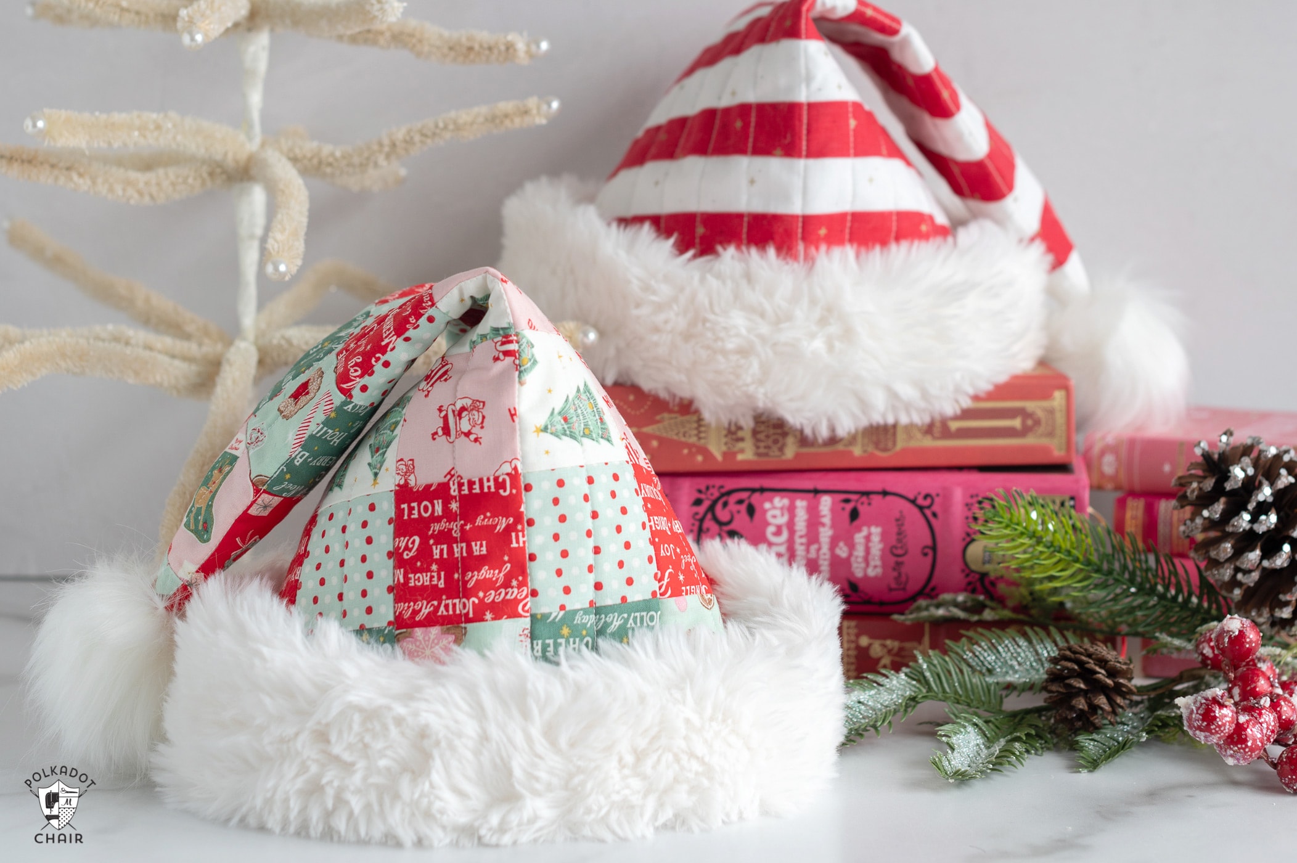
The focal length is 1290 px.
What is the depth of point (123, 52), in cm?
76.7
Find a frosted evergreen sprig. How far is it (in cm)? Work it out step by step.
Pixel: (1098, 570)
Edges: (981, 515), (1212, 622)
Apparent size = √((1212 - 981)² + (622 - 515)²) = 255 px
Actual size ≈ 12.0 cm
Distance = focal length · actual size / apparent size = 1290 · 12.0 / 255 = 60.7 cm
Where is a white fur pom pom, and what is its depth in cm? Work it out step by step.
Pixel: (103, 666)
Edges: (97, 767), (110, 562)
Apparent size = √((110 - 97)² + (767 - 562)²) = 205 px
Actual size ≈ 8.2 cm
Distance = focal length · actual size / apparent size = 1290 · 8.2 / 205 = 51.6 cm
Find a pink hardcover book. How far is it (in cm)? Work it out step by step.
Pixel: (865, 522)
Edges: (679, 514), (1083, 510)
Apparent size = √((1083 - 679)² + (514 - 510)²) = 404 px
Actual size ≈ 20.4 cm
Distance = focal length · actual size / apparent size = 1290 · 20.4 / 404 = 65.1 cm
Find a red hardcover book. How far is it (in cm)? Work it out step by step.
Pixel: (931, 444)
Edges: (640, 440), (1071, 428)
Apparent size = √((1071 - 640)² + (440 - 428)²) = 431 px
Actual size ≈ 21.8 cm
Distance = focal length · actual size / apparent size = 1290 · 21.8 / 431 = 65.2 cm
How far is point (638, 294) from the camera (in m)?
0.639
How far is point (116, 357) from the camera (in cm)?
62.0
